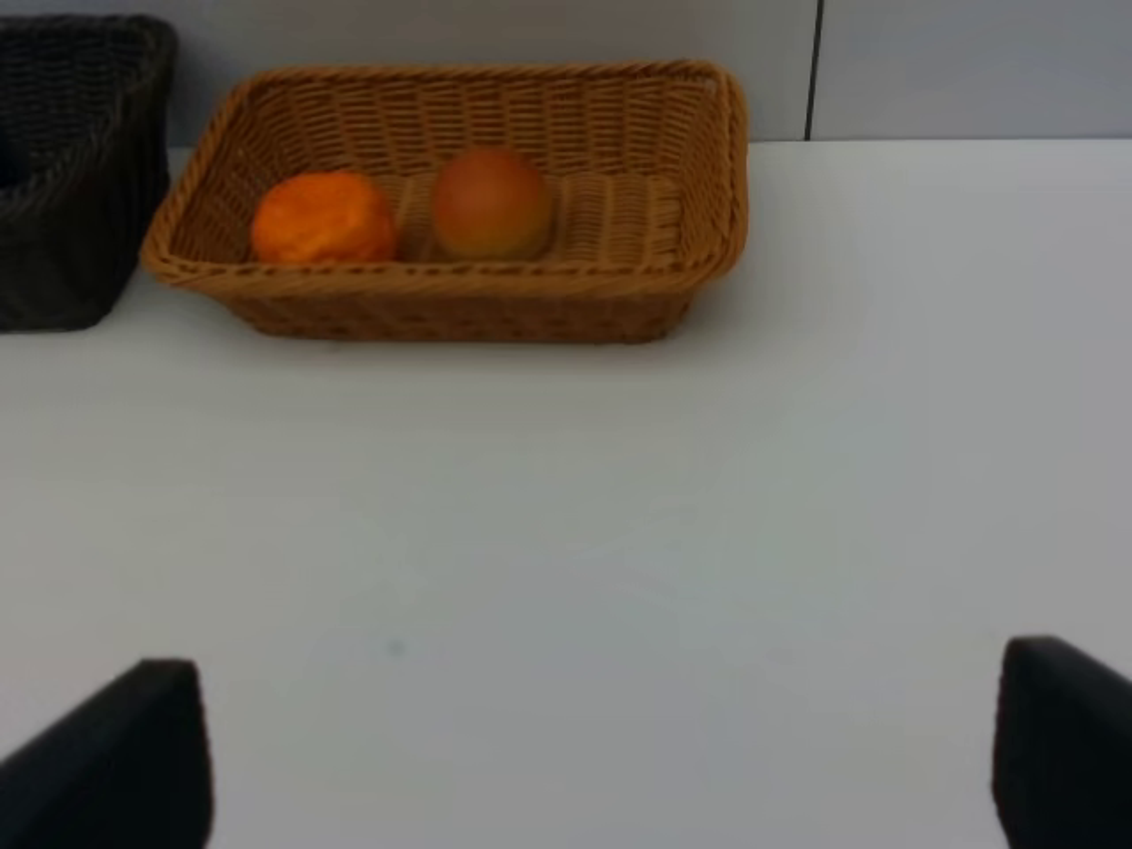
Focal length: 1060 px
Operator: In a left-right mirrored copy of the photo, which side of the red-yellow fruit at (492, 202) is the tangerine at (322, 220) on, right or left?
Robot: right
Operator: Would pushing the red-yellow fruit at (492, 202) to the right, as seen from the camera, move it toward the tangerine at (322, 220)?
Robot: no
